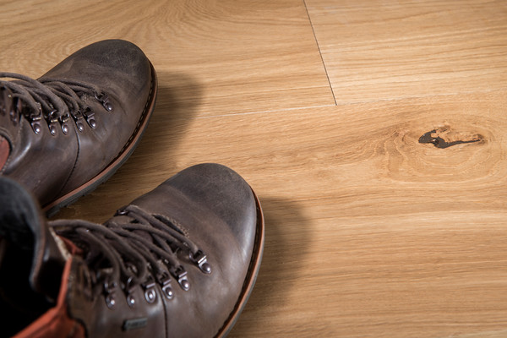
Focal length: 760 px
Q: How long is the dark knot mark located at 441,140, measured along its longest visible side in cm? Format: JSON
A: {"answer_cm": 4.8}
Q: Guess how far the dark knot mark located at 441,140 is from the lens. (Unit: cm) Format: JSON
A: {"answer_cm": 61.2}
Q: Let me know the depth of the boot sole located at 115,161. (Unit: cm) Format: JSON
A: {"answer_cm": 57.9}
